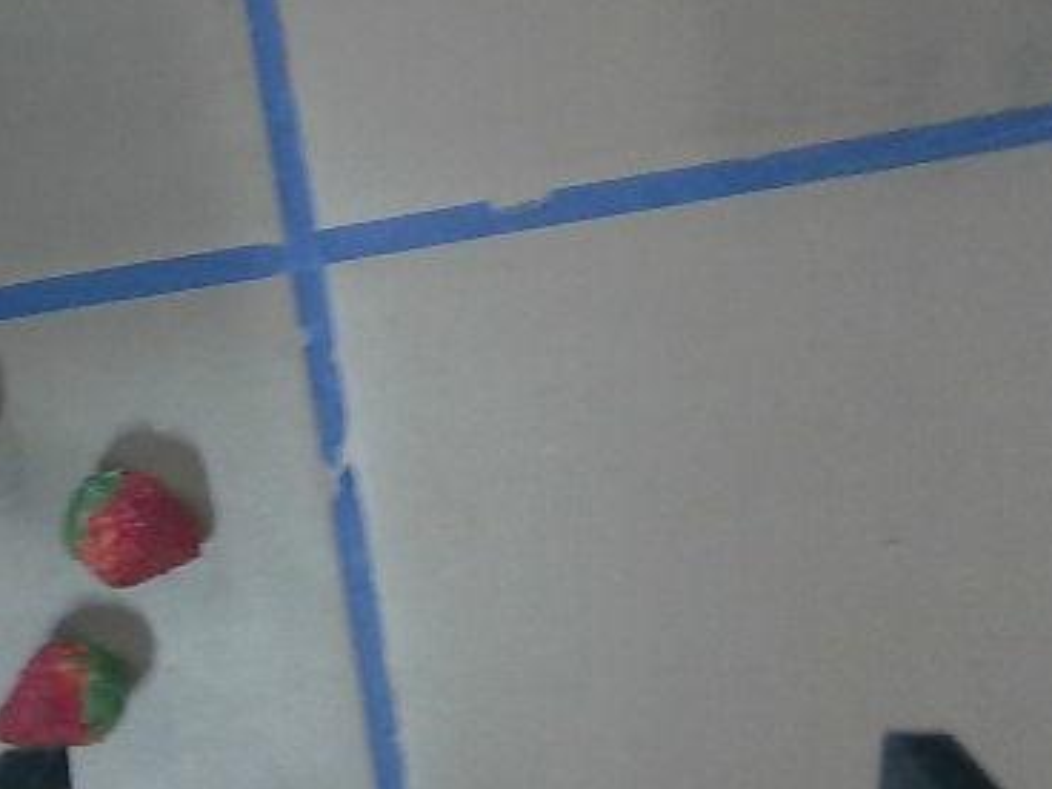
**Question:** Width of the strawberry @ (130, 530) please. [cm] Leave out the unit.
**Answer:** 3.4

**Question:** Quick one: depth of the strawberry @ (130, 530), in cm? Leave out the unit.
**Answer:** 36.4

